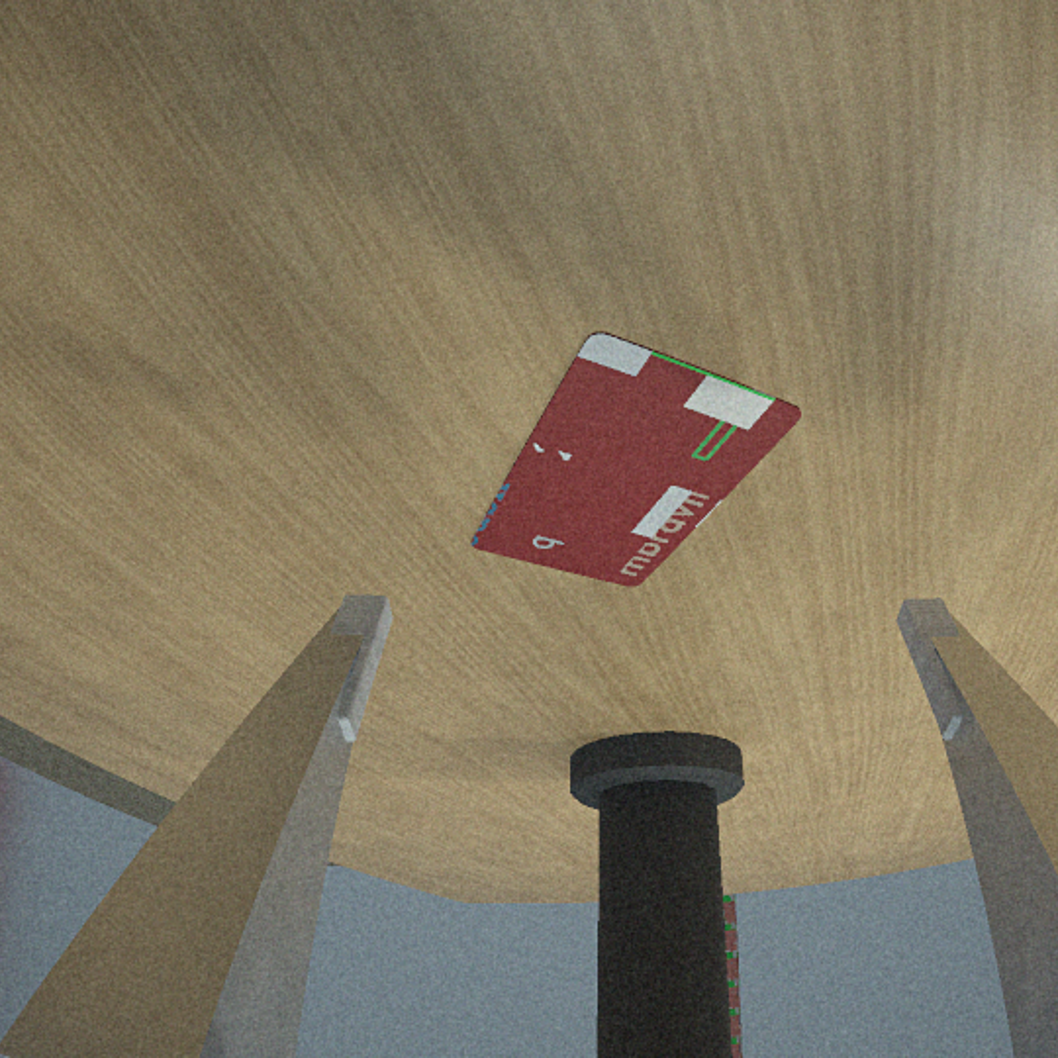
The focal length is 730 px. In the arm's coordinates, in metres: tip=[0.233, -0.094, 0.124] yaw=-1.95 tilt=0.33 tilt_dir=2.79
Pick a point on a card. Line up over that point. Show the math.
Card: pixel (627, 461)
Spot straight below the gripper: (643, 445)
Error right in the image ≈ -0.004 m
Error up in the image ≈ -0.006 m
Image right, in the arm's axes = (cos(yaw), sin(yaw)) = (cos(-1.95), sin(-1.95)) = (-0.370, -0.929)
Image up, in the arm's axes = (-sin(yaw), cos(yaw)) = (0.929, -0.370)
Move = error right × image right + error up × image up = -0.004 × (-0.370, -0.929) + (-0.006) × (0.929, -0.370) = (-0.004, 0.006) m
Target = tip + move = (0.233, -0.094) + (-0.004, 0.006) = (0.229, -0.088) m
Distance to move = √((-0.004)² + 0.006²) = 0.007 m
Lined up already (within 0.02 m)? 0.007 < 0.02, so yes
